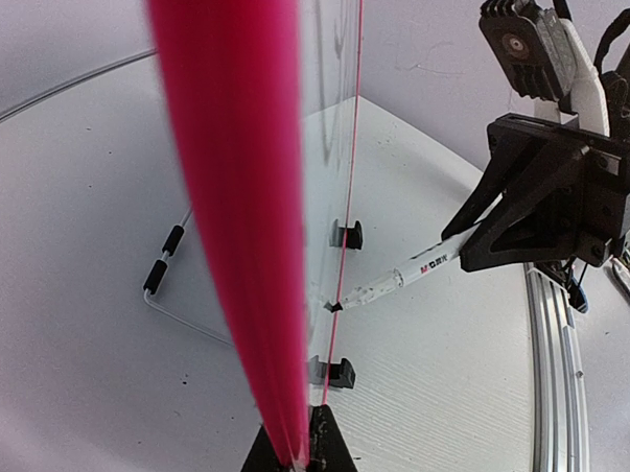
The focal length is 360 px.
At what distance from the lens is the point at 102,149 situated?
0.330m

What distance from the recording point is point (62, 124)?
329mm

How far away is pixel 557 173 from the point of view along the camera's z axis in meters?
0.143

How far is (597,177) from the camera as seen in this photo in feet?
0.473

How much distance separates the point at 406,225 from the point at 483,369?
0.652ft

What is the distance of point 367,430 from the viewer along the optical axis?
245mm

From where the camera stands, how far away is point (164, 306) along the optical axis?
0.829 ft

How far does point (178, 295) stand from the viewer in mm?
263

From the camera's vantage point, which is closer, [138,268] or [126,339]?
[126,339]

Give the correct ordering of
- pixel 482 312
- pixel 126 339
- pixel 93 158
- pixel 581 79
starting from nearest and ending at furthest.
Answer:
pixel 581 79, pixel 126 339, pixel 93 158, pixel 482 312

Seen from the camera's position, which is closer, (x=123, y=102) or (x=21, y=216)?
(x=21, y=216)

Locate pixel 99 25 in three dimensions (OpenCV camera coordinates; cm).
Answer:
(-32.1, -31.7, 40.1)

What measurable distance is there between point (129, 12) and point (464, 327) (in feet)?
2.142

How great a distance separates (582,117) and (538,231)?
0.229 feet

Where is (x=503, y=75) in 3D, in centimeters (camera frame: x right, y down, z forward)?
(37.6, -31.5, 59.0)

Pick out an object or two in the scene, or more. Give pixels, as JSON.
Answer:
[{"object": "wire stand", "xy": [158, 276]}]

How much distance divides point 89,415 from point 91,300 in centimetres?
8.8

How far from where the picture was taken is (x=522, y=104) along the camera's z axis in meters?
0.607
